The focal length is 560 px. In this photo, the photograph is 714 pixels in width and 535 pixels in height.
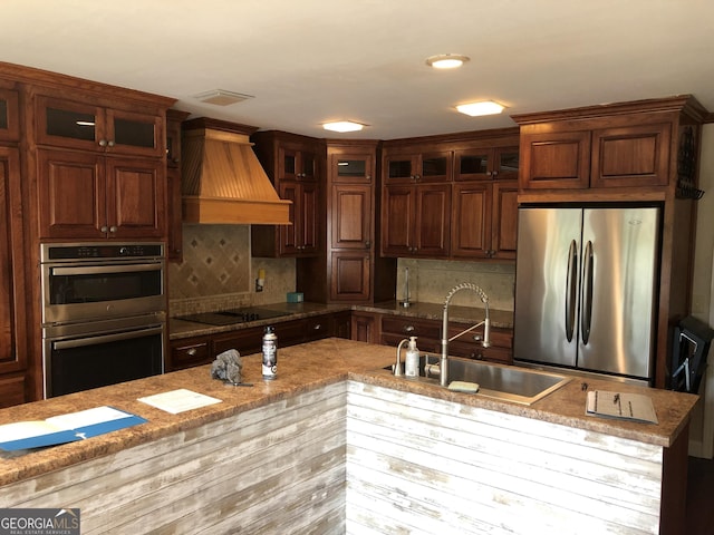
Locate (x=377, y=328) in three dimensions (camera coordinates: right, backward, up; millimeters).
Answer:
(202, -5516, -594)

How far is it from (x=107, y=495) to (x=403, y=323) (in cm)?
371

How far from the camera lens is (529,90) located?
3.46 m

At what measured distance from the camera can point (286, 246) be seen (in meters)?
5.32

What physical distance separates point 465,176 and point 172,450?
382cm

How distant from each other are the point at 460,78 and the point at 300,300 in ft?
10.4

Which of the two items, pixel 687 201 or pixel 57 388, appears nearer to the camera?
pixel 57 388

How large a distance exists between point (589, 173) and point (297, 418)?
8.89 feet

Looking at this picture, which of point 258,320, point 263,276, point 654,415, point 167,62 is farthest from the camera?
point 263,276

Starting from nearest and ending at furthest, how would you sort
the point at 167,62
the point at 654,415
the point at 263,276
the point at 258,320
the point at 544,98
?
the point at 654,415 < the point at 167,62 < the point at 544,98 < the point at 258,320 < the point at 263,276

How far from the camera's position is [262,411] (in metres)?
2.40

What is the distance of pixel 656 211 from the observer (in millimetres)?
3666

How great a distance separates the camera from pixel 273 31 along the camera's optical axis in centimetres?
246

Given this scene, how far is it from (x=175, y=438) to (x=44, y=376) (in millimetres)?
1655

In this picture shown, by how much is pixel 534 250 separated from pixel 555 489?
2230mm

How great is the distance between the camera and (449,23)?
2.33 meters

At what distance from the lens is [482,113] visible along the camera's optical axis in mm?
4008

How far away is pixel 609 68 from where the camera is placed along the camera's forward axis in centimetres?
296

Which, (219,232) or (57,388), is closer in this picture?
(57,388)

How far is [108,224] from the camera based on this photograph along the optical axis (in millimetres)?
3545

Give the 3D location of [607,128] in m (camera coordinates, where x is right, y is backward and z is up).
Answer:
(1.72, -3.87, 0.95)

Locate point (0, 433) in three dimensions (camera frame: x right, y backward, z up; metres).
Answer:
(-1.16, -1.84, -0.54)

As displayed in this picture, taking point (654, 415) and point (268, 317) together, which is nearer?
point (654, 415)
